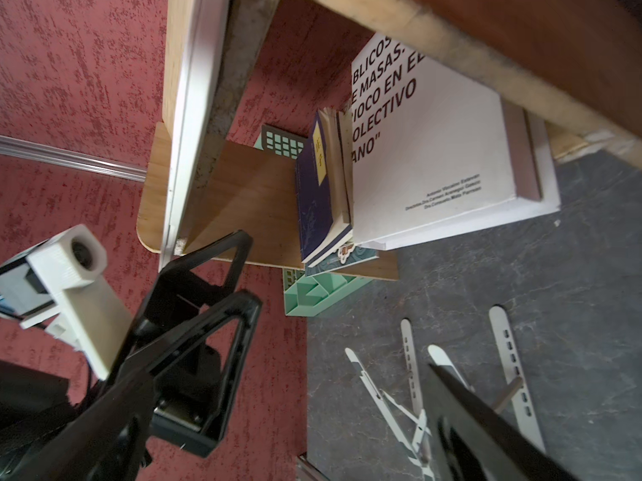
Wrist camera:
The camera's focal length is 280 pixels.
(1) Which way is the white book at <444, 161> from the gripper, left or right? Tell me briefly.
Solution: Right, that's it.
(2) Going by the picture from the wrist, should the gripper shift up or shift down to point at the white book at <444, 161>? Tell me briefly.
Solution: Up in the wrist-cam view.
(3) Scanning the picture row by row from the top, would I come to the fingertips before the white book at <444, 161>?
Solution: No.
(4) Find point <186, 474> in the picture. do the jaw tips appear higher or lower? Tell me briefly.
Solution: The jaw tips are higher in the picture.
